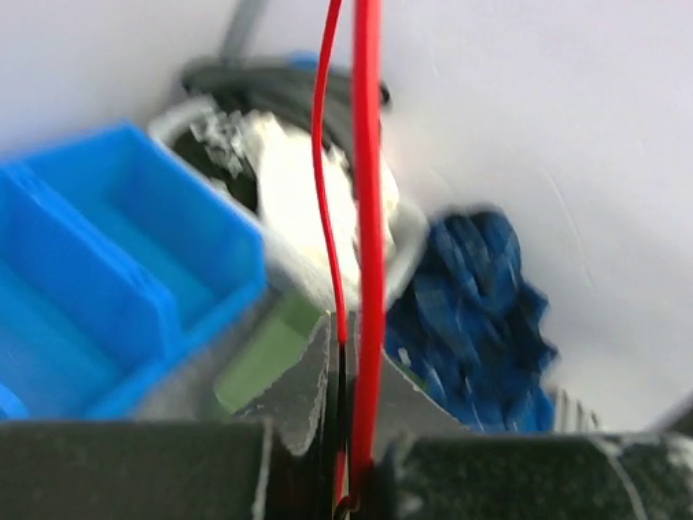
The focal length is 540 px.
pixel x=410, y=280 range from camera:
76.9 cm
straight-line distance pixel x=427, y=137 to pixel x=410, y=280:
20.3 cm
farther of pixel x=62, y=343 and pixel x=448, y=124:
pixel x=448, y=124
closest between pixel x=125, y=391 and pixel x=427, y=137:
pixel x=125, y=391
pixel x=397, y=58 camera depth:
72.1 cm
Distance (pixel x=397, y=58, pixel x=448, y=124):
11.2 cm
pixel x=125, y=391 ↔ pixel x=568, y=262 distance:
60.2 cm
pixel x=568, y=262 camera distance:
76.6 cm
